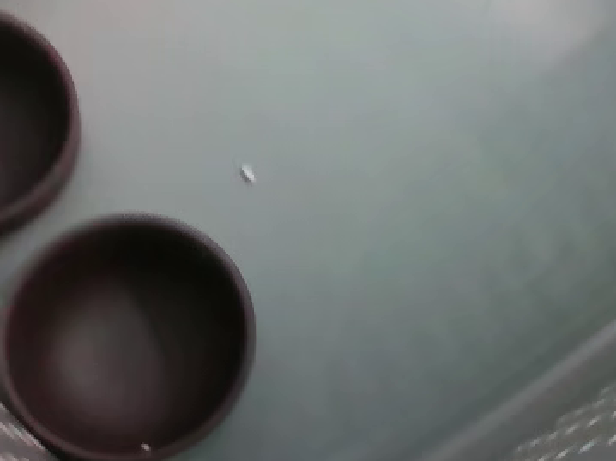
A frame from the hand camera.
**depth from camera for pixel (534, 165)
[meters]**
0.24 m

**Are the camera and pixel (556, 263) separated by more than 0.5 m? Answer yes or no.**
no

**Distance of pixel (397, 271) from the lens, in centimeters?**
23 cm

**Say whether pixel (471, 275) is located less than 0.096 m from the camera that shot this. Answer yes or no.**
no

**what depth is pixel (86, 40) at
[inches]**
10 in

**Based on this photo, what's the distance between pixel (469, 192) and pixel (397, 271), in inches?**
1 in

